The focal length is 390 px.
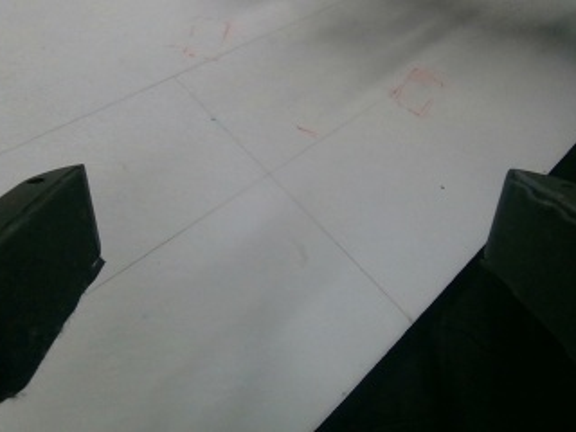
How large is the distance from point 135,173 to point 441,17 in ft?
0.943

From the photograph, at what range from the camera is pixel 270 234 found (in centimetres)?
20.3

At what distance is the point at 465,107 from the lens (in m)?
0.284

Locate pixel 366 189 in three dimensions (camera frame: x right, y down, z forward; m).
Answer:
(0.045, -0.015, 0.230)

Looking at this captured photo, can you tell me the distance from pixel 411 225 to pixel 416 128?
0.076 metres

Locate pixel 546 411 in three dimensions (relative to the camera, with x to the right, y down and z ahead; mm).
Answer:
(120, 91, 187)

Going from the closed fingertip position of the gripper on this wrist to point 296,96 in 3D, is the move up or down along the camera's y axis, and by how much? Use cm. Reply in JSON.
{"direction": "up", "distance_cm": 7.4}

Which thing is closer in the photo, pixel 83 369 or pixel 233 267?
pixel 83 369

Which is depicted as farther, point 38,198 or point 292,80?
point 292,80

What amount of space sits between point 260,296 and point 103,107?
14.3 cm

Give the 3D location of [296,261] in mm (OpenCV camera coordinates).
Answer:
(4, 23, 198)

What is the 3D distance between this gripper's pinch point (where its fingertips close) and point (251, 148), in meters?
0.127

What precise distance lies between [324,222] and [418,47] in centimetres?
18.3

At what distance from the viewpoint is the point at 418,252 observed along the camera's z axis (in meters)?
0.216

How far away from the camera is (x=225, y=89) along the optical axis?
247 mm

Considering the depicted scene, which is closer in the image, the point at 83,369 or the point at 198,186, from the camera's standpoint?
the point at 83,369

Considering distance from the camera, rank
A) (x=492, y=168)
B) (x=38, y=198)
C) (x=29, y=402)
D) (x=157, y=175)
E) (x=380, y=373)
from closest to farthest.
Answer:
(x=38, y=198) < (x=29, y=402) < (x=380, y=373) < (x=157, y=175) < (x=492, y=168)

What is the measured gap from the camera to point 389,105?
269mm

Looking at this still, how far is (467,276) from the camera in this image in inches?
8.56

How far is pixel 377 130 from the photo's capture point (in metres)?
0.255

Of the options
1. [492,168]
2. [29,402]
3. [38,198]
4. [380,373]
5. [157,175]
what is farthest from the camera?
[492,168]

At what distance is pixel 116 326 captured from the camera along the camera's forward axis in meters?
0.166

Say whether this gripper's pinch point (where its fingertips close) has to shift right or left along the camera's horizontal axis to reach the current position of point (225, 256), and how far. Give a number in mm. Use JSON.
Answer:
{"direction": "left", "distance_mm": 30}

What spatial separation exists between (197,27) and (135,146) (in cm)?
11.2

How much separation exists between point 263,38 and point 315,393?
0.233 metres

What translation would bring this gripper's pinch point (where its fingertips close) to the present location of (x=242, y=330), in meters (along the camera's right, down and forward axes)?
(-0.020, 0.056, 0.068)

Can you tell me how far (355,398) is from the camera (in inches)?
6.82
